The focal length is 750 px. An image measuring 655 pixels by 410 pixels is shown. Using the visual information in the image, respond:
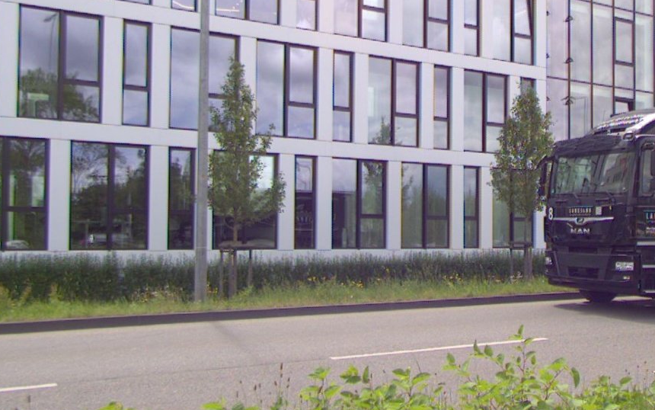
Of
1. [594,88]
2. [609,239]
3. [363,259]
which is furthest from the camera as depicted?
[594,88]

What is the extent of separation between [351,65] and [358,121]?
1.81 metres

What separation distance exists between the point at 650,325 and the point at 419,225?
17360 millimetres

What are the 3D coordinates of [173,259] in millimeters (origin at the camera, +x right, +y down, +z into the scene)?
(-4414, 1537, 22472)

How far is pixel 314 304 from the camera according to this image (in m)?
11.9

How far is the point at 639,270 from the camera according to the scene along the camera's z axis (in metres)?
11.4

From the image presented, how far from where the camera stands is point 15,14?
21.7m

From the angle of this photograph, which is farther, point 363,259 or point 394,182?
point 394,182

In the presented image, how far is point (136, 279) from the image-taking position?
2201cm

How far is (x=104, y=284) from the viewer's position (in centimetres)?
2123

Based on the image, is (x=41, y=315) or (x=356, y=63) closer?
(x=41, y=315)

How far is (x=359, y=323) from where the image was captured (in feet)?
33.3

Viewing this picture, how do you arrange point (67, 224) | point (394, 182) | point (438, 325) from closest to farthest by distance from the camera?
point (438, 325)
point (67, 224)
point (394, 182)

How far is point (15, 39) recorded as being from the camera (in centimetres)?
2151

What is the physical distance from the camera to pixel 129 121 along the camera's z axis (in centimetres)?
2270

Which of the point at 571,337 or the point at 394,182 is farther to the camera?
the point at 394,182

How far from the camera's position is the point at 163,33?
23.2 meters

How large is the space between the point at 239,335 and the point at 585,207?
21.4 feet

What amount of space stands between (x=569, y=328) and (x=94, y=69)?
17.3 meters

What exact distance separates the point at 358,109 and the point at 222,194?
8321mm

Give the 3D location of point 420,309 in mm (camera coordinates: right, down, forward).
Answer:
(1468, 1554, 11531)

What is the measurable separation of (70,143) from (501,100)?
51.5 ft

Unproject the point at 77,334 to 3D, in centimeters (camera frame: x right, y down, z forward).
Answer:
(-305, 153, 965)
